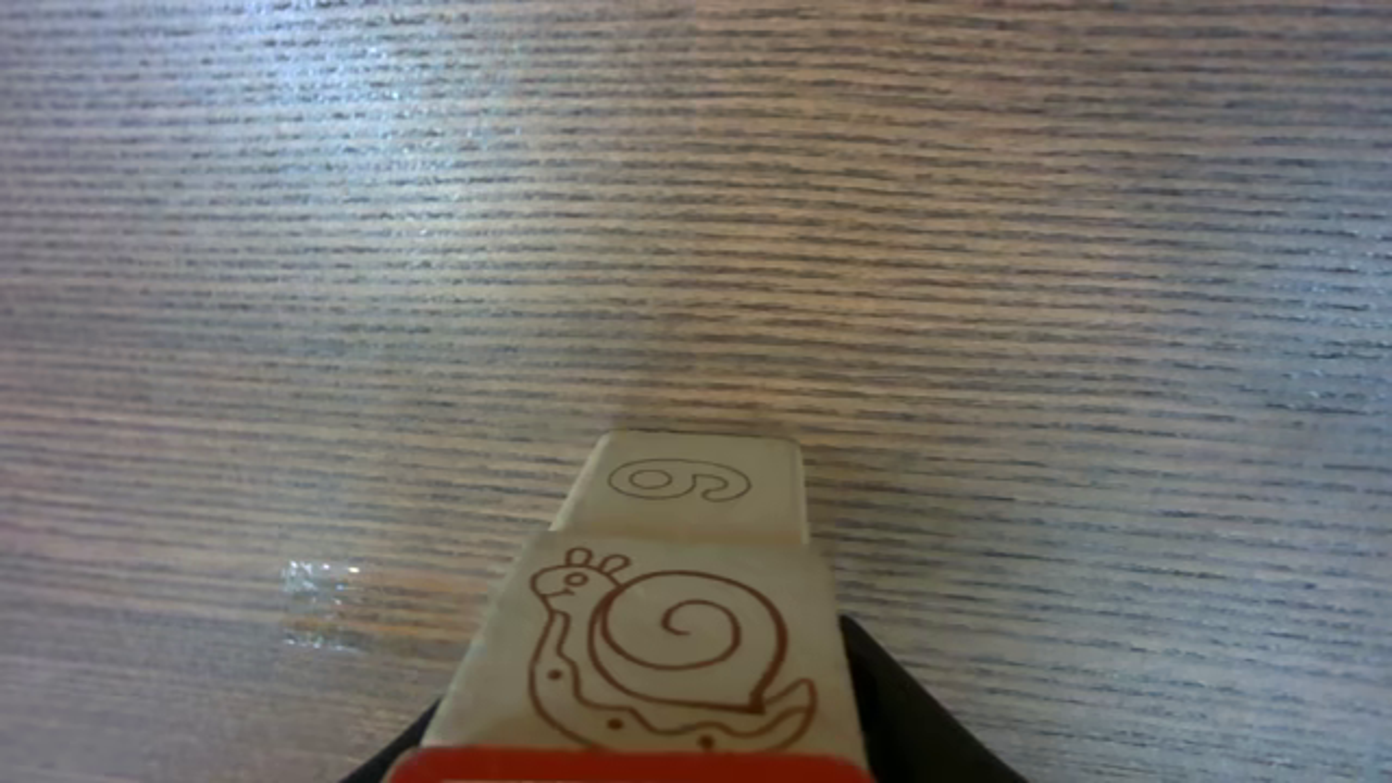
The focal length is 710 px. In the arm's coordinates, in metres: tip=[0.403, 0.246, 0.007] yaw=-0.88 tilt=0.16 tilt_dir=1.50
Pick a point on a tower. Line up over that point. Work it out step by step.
Tower: pixel (668, 631)
Going straight down, the gripper lands at: (703, 567)
Gap right in the image ~ 0.001 m
Gap up in the image ~ 0.022 m (as if seen from straight overhead; perspective puts the point's pixel below the landing spot)
Image right, in the arm's axes = (cos(yaw), sin(yaw)) = (cos(-0.88), sin(-0.88)) = (0.637, -0.771)
Image up, in the arm's axes = (-sin(yaw), cos(yaw)) = (0.771, 0.637)
Move = gap right * image right + gap up * image up = 0.001 * (0.637, -0.771) + 0.022 * (0.771, 0.637) = (0.018, 0.013) m
Target = tip + move = (0.403, 0.246) + (0.018, 0.013) = (0.421, 0.259) m
Length of the move = sqrt(0.018**2 + 0.013**2) = 0.022 m
Lined up already (within 0.02 m)? 0.022 >= 0.02, so no
